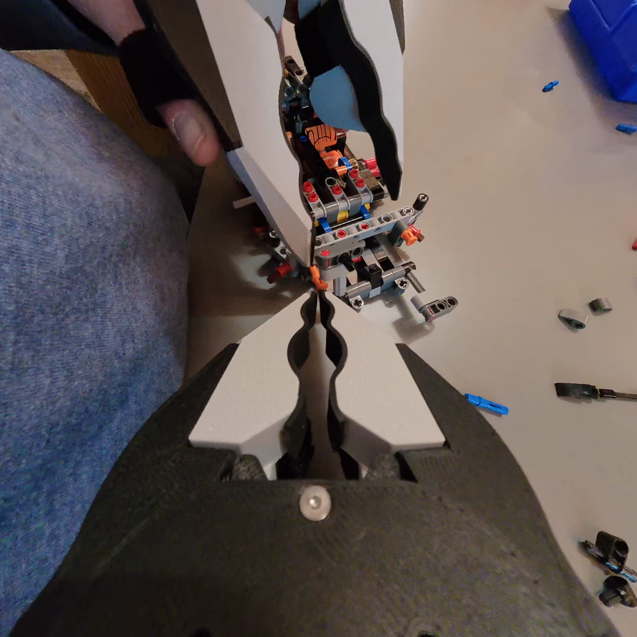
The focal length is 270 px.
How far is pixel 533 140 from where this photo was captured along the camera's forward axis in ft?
0.810

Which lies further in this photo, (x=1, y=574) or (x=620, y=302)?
(x=620, y=302)

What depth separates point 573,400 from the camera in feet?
0.533

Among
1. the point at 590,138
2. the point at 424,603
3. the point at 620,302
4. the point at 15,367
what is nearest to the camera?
the point at 424,603

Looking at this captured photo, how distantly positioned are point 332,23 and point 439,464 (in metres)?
0.164

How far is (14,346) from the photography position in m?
0.067

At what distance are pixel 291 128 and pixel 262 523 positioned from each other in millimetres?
204

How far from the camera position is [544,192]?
0.224m

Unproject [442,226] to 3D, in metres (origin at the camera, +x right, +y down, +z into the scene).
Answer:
(0.094, -0.070, 0.203)

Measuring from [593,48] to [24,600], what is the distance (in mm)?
587

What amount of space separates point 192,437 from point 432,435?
58 millimetres

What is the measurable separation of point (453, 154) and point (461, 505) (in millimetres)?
269

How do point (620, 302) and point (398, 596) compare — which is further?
point (620, 302)

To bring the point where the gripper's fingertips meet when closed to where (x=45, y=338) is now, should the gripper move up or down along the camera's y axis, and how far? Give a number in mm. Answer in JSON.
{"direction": "down", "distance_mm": 20}

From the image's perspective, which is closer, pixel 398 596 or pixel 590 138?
pixel 398 596

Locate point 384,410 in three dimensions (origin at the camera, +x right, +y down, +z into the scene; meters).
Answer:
(0.018, 0.025, 0.072)

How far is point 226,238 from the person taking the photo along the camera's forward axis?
0.608 feet

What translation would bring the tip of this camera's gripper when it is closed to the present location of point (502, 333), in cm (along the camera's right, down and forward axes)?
(12.0, 2.5, 2.3)

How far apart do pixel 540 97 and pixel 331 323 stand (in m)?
0.358

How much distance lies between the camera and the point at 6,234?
0.222 feet

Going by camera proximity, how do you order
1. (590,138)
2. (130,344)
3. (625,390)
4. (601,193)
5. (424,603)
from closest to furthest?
(424,603)
(130,344)
(625,390)
(601,193)
(590,138)

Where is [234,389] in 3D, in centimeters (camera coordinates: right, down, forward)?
(-2.4, 2.0, 7.7)

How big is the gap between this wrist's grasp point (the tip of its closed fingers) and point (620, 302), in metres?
0.218

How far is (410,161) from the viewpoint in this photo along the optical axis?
22.6 centimetres

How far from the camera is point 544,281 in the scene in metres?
0.192

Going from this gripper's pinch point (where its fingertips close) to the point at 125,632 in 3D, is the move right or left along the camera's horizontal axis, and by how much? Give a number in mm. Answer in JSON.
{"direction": "left", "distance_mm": 27}

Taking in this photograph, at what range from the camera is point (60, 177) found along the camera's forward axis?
0.277 feet
